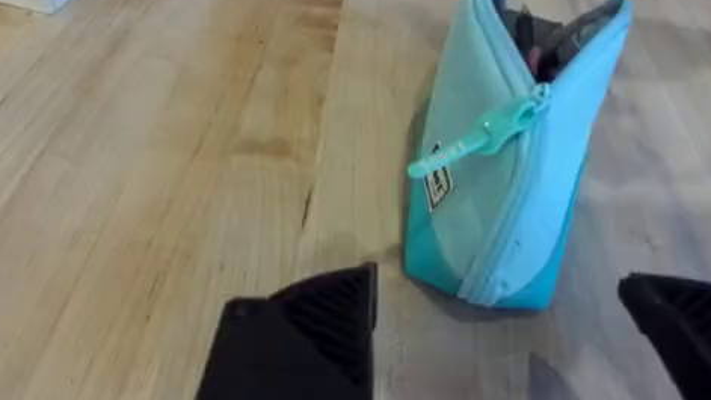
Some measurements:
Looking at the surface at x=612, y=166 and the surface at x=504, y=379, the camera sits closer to the surface at x=504, y=379.
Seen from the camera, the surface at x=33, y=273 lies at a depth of 24.4cm.
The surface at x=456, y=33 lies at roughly 29.4cm from the camera.
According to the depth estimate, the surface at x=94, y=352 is 22.5cm from the camera.
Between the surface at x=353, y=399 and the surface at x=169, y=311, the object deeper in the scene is the surface at x=169, y=311.
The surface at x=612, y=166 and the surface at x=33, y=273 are 34.8cm apart.
